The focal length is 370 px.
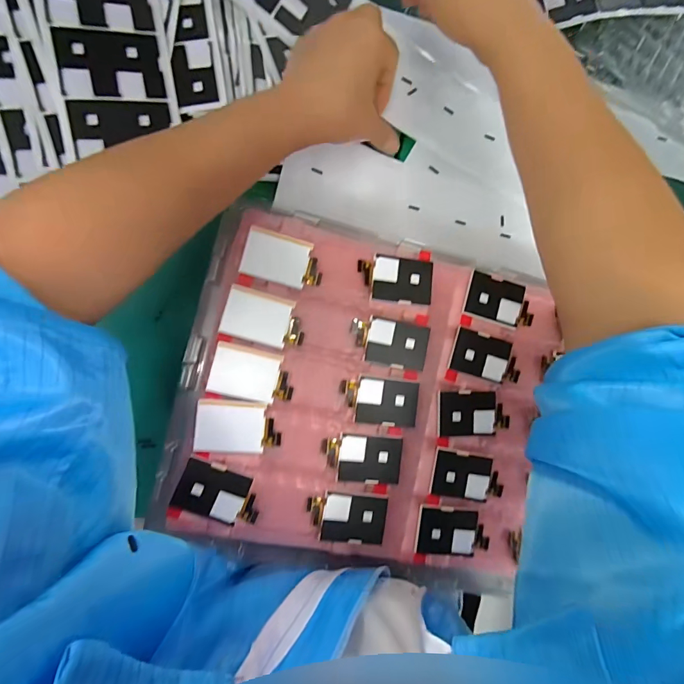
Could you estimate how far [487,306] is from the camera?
294 mm

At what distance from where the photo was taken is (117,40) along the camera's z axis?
0.899 feet

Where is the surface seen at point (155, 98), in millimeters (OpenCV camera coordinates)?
(-142, -186, 285)

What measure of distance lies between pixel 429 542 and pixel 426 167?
1.069ft

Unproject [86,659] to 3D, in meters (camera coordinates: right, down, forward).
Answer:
(-0.074, 0.093, 0.109)

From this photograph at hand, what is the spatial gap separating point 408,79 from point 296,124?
169mm

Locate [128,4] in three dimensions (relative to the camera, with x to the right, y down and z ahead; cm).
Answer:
(-15.8, -25.1, 27.7)

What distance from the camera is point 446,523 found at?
284mm

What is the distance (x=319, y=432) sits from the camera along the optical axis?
275 millimetres

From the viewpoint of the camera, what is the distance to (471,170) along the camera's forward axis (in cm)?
35.9

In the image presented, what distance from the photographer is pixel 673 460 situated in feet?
0.484

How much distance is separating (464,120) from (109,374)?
37.3cm

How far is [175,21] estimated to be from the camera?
0.943 feet

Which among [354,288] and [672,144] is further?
[672,144]

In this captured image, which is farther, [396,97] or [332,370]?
[396,97]

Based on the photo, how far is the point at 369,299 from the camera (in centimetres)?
28.1

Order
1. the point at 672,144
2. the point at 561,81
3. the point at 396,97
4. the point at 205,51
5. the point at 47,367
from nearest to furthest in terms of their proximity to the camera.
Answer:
the point at 47,367 < the point at 561,81 < the point at 205,51 < the point at 396,97 < the point at 672,144

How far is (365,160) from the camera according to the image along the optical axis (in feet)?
1.105

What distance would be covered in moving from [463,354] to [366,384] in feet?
0.264

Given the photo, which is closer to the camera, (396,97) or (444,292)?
(444,292)

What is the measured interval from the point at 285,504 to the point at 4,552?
0.169 metres

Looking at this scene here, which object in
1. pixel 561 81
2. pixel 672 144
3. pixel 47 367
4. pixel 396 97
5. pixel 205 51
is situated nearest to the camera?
pixel 47 367

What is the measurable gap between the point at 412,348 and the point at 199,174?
0.185m
